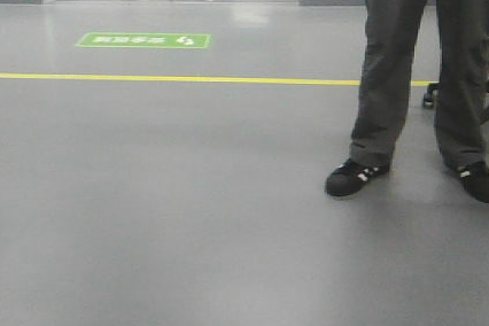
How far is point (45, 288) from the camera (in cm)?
139.2
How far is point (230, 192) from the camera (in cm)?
179.2
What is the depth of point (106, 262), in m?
1.483
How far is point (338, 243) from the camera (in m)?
1.540
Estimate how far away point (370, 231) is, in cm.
159.4
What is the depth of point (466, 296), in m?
1.341
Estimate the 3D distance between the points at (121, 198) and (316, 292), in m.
0.697
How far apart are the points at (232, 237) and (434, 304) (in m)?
0.540
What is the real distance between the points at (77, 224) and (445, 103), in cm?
116.8
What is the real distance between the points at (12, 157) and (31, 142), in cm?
12.3
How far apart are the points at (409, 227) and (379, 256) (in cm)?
16.7
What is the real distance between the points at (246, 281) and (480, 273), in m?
0.577
